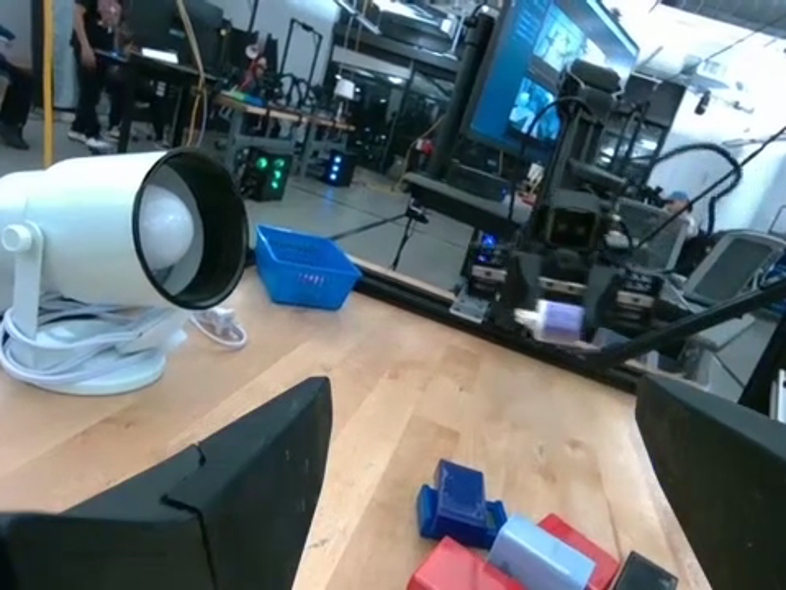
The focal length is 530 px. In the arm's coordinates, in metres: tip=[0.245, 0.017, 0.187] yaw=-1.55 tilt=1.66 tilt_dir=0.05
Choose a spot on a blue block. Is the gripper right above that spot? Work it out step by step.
Blue block: pixel (459, 517)
Going straight down, the gripper lands: below the picture
Error right in the picture ~ 0.059 m
Error up in the picture ~ 0.189 m
Picture right, in the arm's axes = (cos(yaw), sin(yaw)) = (cos(-1.55), sin(-1.55)) = (0.021, -1.000)
Picture up, in the arm's axes = (-sin(yaw), cos(yaw)) = (1.000, 0.021)
Move = error right * picture right + error up * picture up = 0.059 * (0.021, -1.000) + 0.189 * (1.000, 0.021) = (0.190, -0.055) m
Goal = tip + move = (0.245, 0.017) + (0.190, -0.055) = (0.435, -0.038) m
Length of the move = sqrt(0.190**2 + (-0.055)**2) = 0.198 m
Lined up (within 0.02 m)? 0.198 >= 0.02, so no
